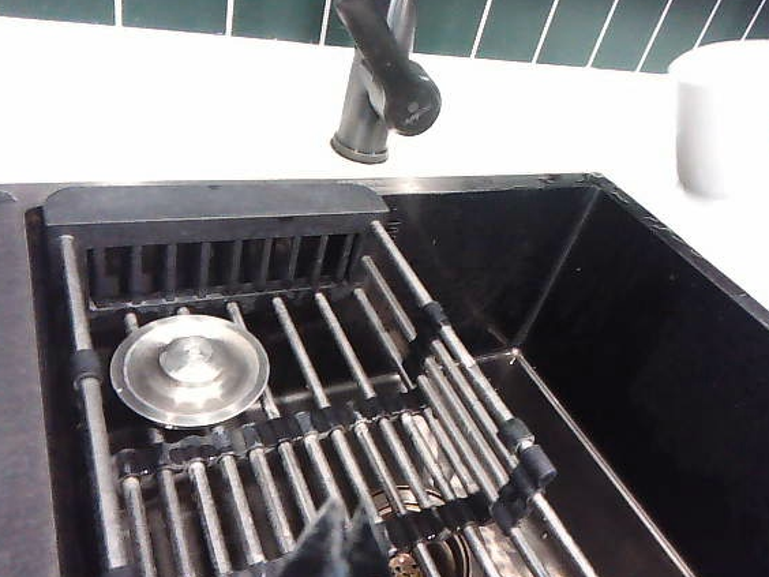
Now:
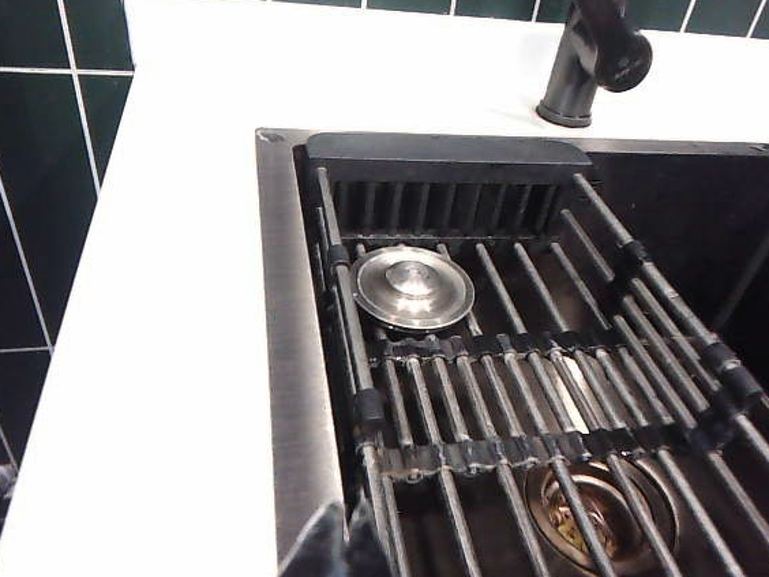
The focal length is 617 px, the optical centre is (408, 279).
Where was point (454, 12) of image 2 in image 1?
[231, 33]
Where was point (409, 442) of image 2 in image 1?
out of view
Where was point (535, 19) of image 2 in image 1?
[323, 43]
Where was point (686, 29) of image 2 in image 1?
[476, 55]
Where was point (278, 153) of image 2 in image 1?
[5, 219]
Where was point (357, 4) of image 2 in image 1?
[110, 21]
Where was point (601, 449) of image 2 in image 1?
[407, 538]
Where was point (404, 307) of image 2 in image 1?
[184, 399]
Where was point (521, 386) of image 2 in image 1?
[323, 475]
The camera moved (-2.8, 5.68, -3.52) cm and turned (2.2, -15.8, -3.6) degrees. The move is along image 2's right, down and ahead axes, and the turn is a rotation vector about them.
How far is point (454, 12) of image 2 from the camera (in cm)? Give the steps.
Match in image 1: (231, 33)
Lens distortion: small
With the camera's turn undone = (231, 33) rotated by (-2.2, 15.8, 3.6) degrees = (421, 63)
Parallax in y = 63 - 12 = 51 px
Pixels from centre = 63 - 279 = -216 px
Depth = (focal length · move down - pixels from centre · move ahead) / parallax = (617 · 5.68 - (-216) · (-3.52)) / 51 = (3504.56 - 760.32) / 51 = 2744.24 / 51 = 53.8 cm
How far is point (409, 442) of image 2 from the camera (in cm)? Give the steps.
Match in image 1: out of view, so can't triangulate
Depth by eye ≈ 32.9 cm
